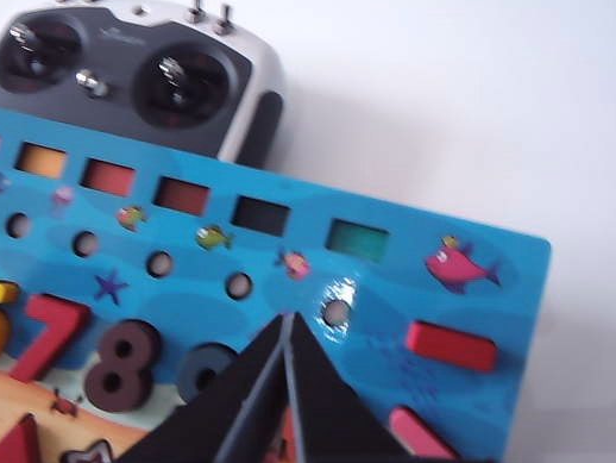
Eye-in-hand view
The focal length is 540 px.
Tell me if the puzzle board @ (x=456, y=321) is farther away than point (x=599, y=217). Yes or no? No.
